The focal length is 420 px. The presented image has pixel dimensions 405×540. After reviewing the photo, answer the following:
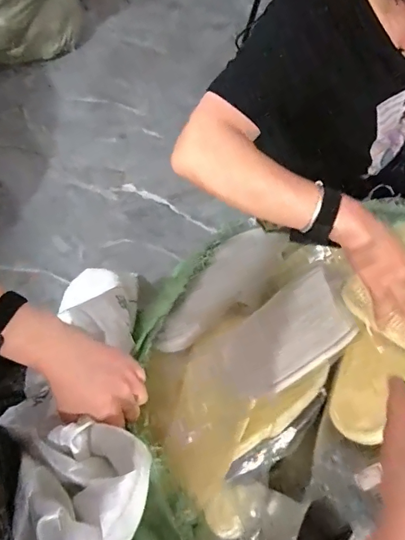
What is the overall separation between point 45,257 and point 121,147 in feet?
1.736

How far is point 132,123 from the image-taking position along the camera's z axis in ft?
5.445

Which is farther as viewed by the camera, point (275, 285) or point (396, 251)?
point (275, 285)

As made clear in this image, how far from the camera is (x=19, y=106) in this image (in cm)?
177.4

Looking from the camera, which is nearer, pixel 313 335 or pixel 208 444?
pixel 208 444

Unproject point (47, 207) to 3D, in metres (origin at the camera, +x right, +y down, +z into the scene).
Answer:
(-0.605, -0.254, 1.608)

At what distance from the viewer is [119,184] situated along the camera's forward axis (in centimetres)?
162.6

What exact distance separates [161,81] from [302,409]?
1701 mm

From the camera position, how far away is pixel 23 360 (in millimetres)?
422

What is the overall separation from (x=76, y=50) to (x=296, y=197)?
169.7cm

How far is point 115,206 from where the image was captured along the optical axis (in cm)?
161.9

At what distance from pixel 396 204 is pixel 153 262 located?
3.371ft

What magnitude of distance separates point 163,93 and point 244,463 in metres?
1.713

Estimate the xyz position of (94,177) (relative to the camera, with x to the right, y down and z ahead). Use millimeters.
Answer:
(-430, -374, 1618)

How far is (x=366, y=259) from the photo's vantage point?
1.741 feet

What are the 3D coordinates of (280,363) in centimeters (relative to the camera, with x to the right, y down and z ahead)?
(9.5, 11.1, 52.7)

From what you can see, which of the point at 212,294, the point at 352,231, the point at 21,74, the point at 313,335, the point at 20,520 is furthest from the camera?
the point at 21,74

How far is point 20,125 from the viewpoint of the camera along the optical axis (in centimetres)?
176.2

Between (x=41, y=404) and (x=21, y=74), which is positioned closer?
(x=41, y=404)

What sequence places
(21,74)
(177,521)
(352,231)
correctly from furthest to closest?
(21,74)
(352,231)
(177,521)

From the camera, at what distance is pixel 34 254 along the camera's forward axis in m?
1.587

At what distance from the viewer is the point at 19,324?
0.421 meters

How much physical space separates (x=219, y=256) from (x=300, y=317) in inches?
6.45
